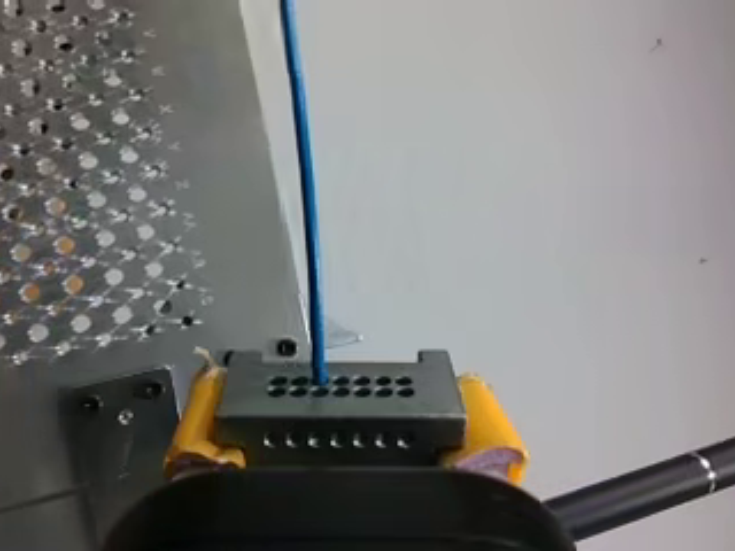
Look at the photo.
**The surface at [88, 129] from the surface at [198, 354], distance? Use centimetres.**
12.7 cm

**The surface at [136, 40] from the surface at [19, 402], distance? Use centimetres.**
19.3 cm

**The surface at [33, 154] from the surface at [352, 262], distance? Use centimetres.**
18.5 cm

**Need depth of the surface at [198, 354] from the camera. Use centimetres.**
35.3 cm

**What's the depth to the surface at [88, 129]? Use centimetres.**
34.7 cm

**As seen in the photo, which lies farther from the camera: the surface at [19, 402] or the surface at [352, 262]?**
The surface at [352, 262]

